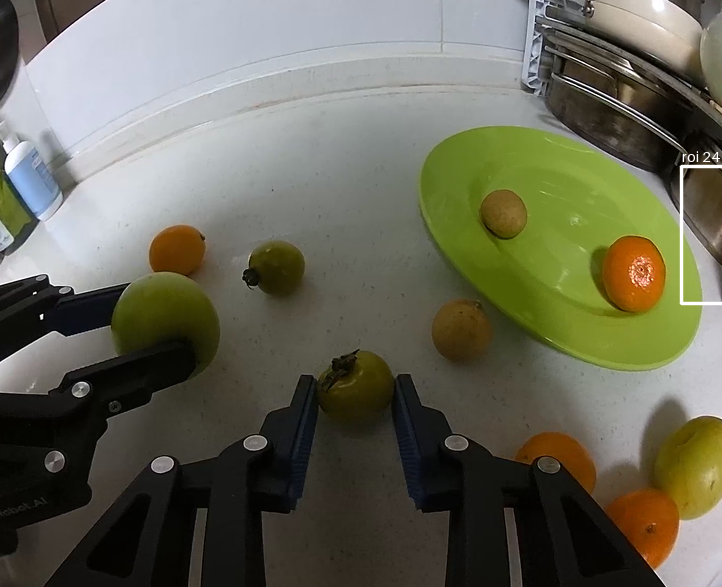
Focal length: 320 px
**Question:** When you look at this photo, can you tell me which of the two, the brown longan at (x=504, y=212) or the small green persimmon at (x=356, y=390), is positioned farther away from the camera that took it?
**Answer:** the brown longan

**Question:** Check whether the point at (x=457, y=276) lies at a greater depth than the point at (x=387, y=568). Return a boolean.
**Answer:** true

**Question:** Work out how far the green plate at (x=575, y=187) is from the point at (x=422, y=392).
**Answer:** 8.1 inches

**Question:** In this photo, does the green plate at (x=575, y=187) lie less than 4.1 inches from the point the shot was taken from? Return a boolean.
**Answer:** false

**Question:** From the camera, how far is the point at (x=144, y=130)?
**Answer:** 12.5 inches

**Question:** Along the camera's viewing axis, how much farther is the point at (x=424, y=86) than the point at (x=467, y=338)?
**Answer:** 8.8 inches

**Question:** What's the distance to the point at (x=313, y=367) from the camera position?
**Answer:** 5.5 inches

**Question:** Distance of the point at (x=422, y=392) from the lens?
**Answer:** 5.1 inches

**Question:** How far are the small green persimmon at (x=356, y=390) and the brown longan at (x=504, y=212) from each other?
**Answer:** 4.7 inches

